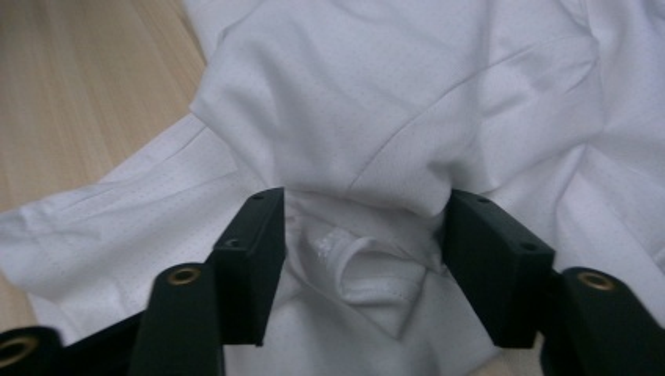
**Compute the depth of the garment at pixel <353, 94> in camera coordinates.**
8.1cm

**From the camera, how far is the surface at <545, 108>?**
9.2cm

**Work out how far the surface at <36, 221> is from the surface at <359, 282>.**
13.3cm

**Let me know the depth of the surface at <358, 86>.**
8.3cm

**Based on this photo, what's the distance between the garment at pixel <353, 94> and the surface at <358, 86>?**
0.3cm

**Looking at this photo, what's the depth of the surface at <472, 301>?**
8.1cm

